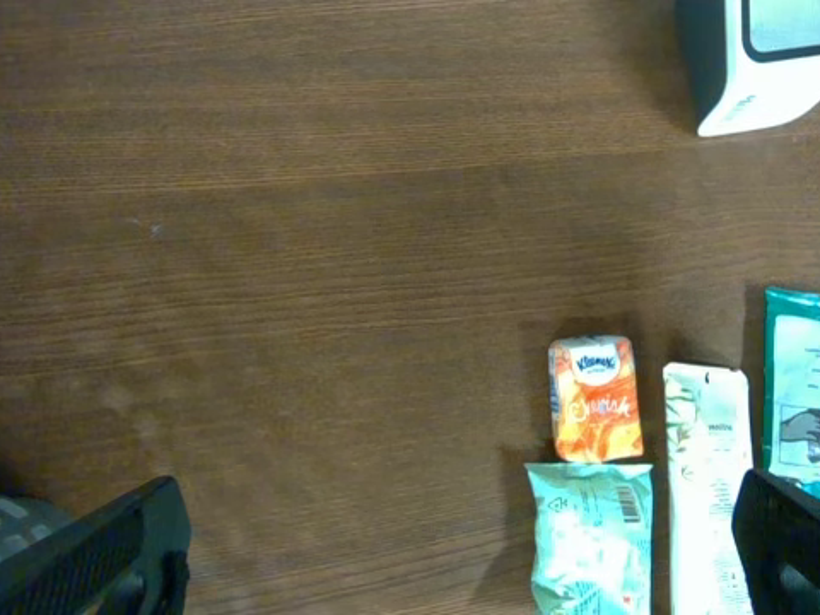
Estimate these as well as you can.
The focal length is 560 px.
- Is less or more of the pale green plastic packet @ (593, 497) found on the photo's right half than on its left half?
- more
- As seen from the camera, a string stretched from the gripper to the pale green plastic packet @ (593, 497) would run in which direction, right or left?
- right
